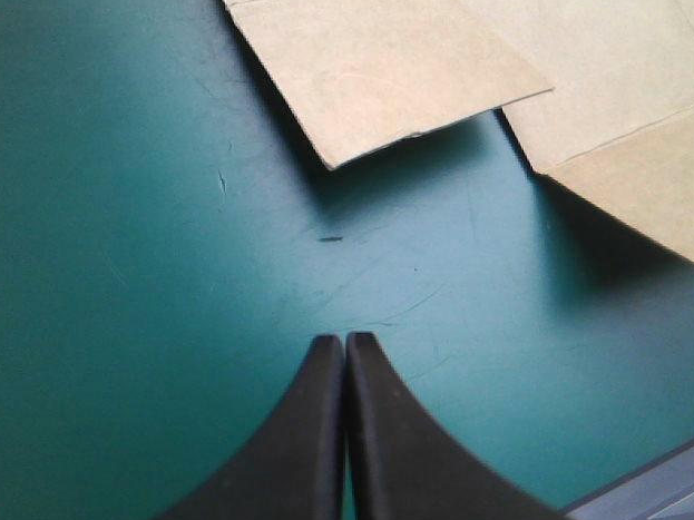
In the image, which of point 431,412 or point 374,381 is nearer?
point 374,381

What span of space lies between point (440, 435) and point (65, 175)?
19.2 centimetres

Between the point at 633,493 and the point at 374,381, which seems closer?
the point at 374,381

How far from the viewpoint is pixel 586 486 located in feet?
0.701

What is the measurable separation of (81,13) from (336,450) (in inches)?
8.68

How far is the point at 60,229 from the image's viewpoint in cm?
21.1

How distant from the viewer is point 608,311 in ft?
0.738

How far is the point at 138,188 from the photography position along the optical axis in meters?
0.216

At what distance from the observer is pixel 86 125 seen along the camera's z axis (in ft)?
0.715

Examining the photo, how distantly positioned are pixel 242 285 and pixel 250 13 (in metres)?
0.113

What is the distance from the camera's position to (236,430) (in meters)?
0.206

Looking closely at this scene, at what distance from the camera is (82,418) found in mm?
202

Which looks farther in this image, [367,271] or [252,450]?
[367,271]

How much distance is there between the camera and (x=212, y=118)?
0.732 feet

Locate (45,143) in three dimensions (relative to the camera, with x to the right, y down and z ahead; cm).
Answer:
(-11.9, -4.6, 21.5)

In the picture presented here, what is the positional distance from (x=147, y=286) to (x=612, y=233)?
18.7 cm

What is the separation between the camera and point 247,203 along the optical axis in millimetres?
219

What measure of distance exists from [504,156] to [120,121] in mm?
158

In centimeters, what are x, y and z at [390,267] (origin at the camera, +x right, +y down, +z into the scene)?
(1.7, 0.3, 22.0)

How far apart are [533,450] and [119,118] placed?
20.6 cm

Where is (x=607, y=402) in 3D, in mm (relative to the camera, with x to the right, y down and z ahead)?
(100, 55, 219)
